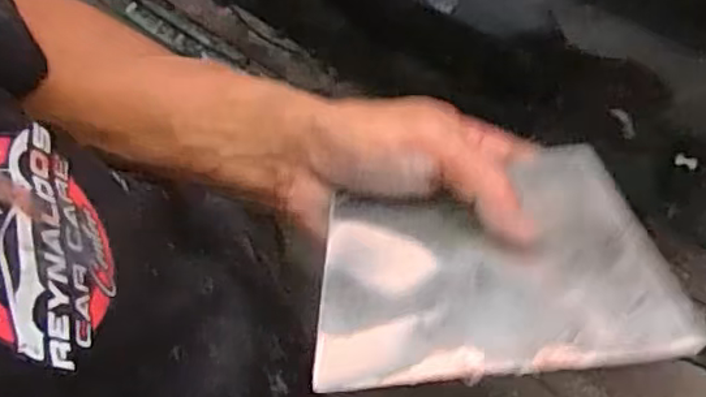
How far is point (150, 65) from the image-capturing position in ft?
1.196

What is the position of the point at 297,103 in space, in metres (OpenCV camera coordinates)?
(-0.024, -0.042, 0.325)

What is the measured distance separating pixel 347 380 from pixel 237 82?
0.522 ft

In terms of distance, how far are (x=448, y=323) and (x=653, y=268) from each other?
85 millimetres

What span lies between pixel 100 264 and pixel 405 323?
0.387 feet

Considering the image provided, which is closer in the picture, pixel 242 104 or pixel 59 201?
pixel 59 201

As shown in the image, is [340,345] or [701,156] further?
[701,156]

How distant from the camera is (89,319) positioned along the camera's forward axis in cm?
26.6

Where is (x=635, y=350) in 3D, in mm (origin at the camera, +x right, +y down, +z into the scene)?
(102, 55, 263)

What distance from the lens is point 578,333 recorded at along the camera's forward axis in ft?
0.879

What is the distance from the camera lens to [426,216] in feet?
1.024

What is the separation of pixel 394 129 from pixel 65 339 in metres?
0.146

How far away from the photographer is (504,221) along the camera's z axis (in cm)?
29.3

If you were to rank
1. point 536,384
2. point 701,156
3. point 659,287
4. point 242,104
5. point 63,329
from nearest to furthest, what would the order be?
point 63,329
point 659,287
point 242,104
point 701,156
point 536,384

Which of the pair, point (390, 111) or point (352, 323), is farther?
point (390, 111)

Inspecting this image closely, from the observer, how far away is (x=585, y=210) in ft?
0.995

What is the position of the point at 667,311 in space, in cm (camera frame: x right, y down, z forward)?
(11.8, 4.3, 27.2)

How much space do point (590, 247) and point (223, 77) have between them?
187 millimetres

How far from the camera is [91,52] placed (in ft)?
1.236

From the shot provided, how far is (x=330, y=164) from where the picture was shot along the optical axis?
0.311 m

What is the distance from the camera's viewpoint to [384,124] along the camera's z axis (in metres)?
0.302

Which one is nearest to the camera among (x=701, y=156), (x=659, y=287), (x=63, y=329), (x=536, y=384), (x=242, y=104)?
(x=63, y=329)

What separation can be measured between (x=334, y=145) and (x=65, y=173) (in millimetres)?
105
